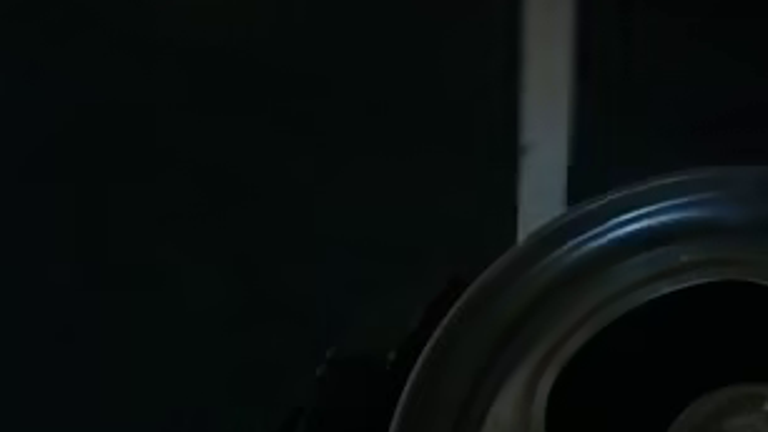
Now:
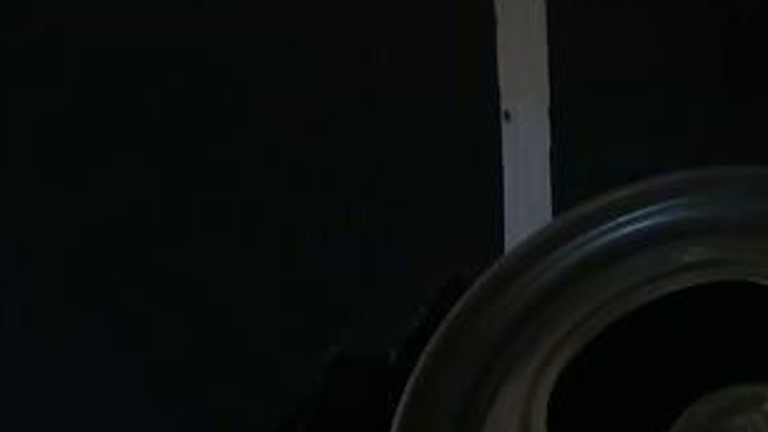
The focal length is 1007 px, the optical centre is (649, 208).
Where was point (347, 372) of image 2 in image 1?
on the gripper
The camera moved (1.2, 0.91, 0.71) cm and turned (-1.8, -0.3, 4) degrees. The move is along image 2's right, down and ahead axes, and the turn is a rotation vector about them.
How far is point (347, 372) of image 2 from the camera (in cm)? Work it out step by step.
Same point in image 1: it moves with the camera, so can't triangulate
Depth ~ 7.6 cm
